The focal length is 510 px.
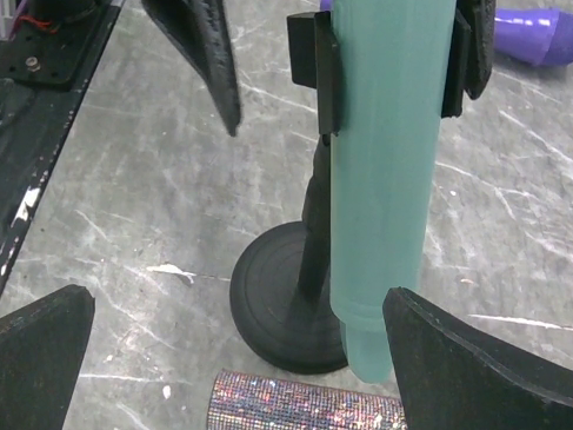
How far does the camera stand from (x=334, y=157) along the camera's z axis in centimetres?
16.4

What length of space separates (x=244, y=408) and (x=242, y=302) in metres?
0.079

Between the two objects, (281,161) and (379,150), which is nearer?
(379,150)

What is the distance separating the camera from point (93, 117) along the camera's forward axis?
43.7 centimetres

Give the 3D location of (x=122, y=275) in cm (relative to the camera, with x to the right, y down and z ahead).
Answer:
(-12.0, 4.4, 36.4)

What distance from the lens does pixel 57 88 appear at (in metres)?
0.448

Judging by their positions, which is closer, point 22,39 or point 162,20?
point 162,20

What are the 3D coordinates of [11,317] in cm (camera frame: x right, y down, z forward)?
(-6.4, 2.4, 11.3)

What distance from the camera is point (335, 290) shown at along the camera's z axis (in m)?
0.189

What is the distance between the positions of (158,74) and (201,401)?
29.3cm

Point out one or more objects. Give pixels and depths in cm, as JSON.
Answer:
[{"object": "green handle", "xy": [387, 157], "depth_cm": 15.7}, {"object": "glittery microphone", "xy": [311, 422], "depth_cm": 28.6}]

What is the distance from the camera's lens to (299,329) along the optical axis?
1.104ft

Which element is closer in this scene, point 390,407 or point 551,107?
point 390,407

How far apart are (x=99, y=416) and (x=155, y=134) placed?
0.751 feet

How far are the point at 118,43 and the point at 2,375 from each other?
0.448 meters

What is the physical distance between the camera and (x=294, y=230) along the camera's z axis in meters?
0.376

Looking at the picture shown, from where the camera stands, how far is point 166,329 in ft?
1.132

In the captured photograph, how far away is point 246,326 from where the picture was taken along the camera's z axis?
0.341 metres
